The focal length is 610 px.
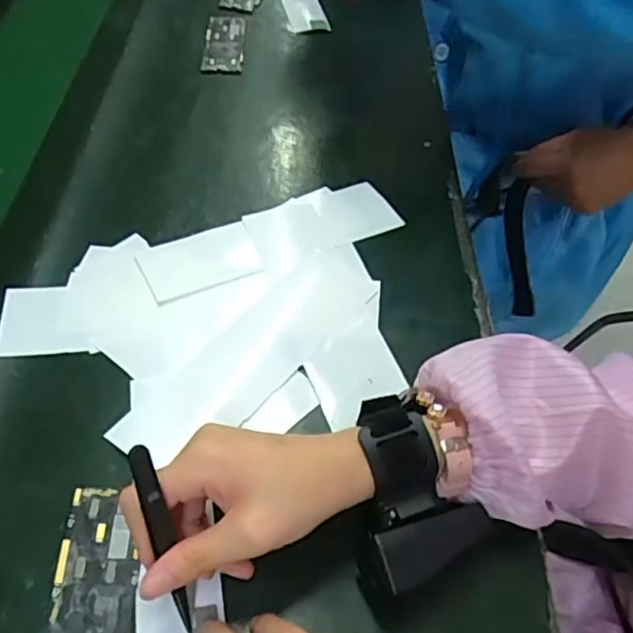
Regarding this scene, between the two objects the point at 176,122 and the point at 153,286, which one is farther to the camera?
the point at 176,122

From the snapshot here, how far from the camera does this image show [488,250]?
0.744 metres

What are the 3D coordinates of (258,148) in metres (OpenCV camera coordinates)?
(-0.055, -0.158, 0.580)

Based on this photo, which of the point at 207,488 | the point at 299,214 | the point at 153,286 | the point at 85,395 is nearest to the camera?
the point at 207,488

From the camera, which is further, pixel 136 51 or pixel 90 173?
pixel 136 51

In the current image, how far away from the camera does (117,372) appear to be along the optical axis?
1.339ft

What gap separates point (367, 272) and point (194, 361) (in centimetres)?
15.6

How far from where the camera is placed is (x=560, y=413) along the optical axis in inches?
13.09

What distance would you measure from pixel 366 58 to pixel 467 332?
34.2cm

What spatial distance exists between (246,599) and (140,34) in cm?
64.0

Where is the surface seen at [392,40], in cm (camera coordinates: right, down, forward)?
(7.3, -26.7, 60.8)

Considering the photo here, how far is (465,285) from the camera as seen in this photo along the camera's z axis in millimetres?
479

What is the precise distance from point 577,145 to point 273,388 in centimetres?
39.2

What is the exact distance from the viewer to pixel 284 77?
26.77 inches

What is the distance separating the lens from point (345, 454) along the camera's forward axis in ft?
0.996

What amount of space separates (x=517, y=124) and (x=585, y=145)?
127 millimetres

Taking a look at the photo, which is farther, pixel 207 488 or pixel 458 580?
pixel 458 580

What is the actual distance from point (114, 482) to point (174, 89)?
0.443 meters

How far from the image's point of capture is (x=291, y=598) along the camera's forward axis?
1.068 feet

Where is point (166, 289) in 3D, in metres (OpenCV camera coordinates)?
(-0.112, -0.020, 0.451)

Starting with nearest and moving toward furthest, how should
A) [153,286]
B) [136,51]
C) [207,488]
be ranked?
[207,488]
[153,286]
[136,51]

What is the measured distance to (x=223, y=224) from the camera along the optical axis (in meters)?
0.516

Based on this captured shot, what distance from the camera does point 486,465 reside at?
12.53 inches
